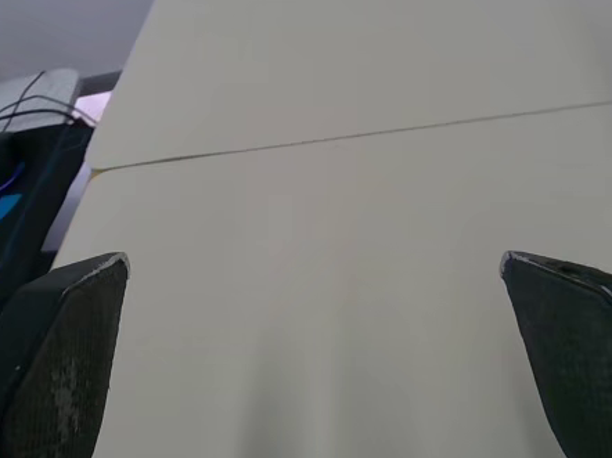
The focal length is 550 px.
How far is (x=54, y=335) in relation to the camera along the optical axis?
66 mm

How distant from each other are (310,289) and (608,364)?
0.14 m

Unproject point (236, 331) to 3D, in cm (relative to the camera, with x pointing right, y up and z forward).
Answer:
(-2.6, -3.8, 20.1)

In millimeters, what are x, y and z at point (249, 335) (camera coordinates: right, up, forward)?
(-20, -39, 199)

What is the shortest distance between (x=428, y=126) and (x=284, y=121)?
0.07 metres

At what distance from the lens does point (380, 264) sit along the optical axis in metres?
0.21

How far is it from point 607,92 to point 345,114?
120 mm

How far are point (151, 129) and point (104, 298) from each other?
242 mm

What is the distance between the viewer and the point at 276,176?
26.1 cm

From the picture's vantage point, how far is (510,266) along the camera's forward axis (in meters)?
0.10

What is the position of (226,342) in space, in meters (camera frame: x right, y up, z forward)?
(-0.029, -0.041, 0.198)

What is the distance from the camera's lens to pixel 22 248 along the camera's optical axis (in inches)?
17.99

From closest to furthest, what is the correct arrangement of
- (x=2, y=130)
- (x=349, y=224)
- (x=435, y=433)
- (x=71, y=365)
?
(x=71, y=365)
(x=435, y=433)
(x=349, y=224)
(x=2, y=130)

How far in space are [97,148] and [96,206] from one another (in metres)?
0.05

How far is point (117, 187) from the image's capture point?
0.924 ft

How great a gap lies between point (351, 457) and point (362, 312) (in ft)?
0.17

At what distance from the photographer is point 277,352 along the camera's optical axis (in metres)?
0.19

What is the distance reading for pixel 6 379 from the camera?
0.06m

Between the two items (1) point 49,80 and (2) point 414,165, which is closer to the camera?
(2) point 414,165

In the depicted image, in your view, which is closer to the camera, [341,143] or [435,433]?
[435,433]

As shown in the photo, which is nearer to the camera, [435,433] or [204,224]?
[435,433]

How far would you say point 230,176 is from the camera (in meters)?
0.27

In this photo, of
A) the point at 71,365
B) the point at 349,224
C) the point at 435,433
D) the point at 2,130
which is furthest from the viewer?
the point at 2,130
